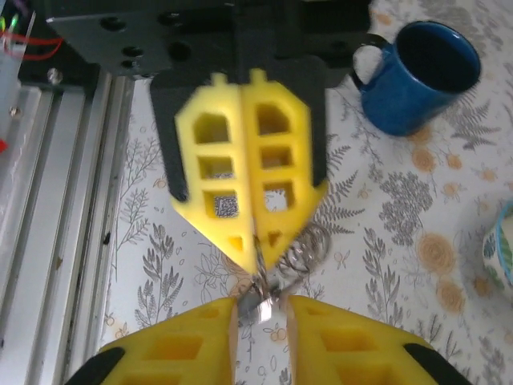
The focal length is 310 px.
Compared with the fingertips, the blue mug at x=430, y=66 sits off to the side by 18.8 centimeters right.
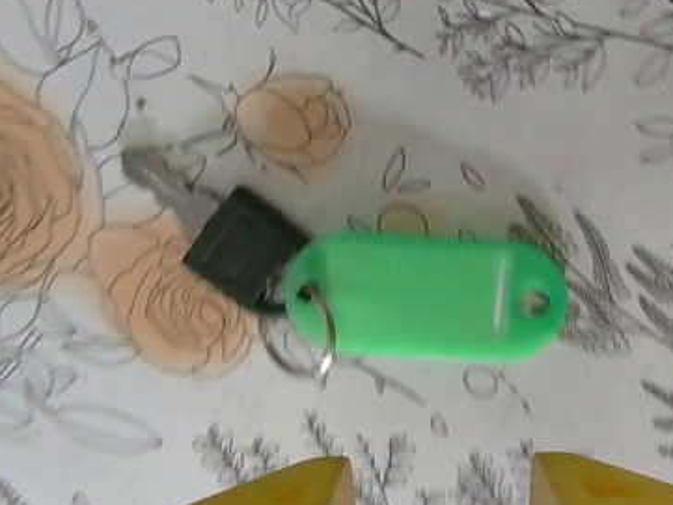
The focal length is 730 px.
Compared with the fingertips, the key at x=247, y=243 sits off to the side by 3.3 centimeters left.
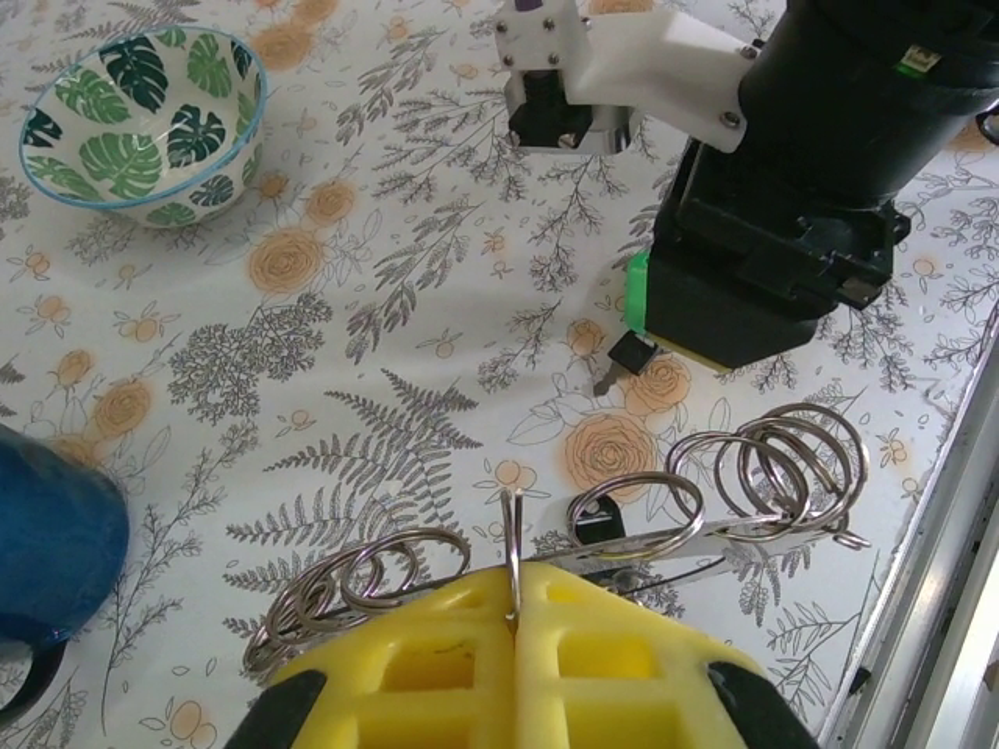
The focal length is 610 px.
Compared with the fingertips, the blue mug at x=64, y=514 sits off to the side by 16.5 centimeters left.
